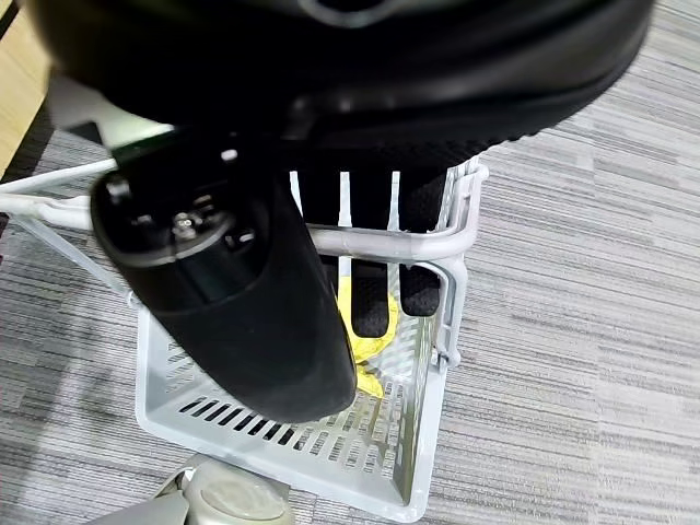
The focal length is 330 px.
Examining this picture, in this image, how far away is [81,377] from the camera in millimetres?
558

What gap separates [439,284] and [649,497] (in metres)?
0.781

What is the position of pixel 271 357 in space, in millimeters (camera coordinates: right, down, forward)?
(-16, 18, 70)

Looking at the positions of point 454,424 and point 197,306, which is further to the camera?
point 454,424

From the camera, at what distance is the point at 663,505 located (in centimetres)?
57.1

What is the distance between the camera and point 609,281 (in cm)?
69.7

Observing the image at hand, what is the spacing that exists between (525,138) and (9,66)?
39.42 inches

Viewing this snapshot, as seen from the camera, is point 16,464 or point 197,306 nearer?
point 197,306

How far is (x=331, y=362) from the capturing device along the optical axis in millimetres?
82

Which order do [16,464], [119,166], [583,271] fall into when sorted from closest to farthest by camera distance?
1. [119,166]
2. [16,464]
3. [583,271]

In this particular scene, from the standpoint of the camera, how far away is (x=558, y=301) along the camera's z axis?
67.4 centimetres

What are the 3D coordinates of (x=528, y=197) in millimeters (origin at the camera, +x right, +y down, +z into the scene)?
(402, -169, 743)

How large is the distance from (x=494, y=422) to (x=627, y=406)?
26.5 cm

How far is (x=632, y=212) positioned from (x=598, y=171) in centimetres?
12.1

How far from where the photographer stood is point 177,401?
1.060ft

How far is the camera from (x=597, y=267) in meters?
0.704

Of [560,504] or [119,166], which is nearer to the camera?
[119,166]

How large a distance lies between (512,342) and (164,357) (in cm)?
59.2

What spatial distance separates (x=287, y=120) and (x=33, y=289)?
2.570ft

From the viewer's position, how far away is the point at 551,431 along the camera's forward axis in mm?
597

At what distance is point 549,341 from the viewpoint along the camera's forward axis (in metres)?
0.646

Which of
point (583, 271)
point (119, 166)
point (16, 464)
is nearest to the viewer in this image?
point (119, 166)

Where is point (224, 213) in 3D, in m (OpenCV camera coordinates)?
(-0.020, -0.010, 0.054)
